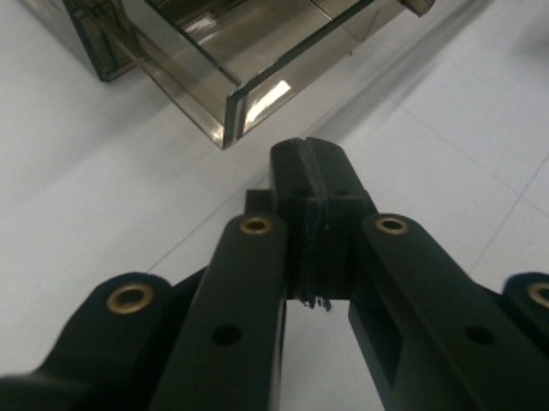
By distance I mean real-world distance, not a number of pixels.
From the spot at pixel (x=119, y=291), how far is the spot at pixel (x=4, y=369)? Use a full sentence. The distance from the spot at pixel (x=119, y=291) to the spot at pixel (x=4, y=369) is 9 centimetres.
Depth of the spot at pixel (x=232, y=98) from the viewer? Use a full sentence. The spot at pixel (x=232, y=98) has a depth from the camera of 10 centimetres.
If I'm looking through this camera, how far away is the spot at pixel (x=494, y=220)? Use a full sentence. The depth of the spot at pixel (x=494, y=220) is 16 centimetres.
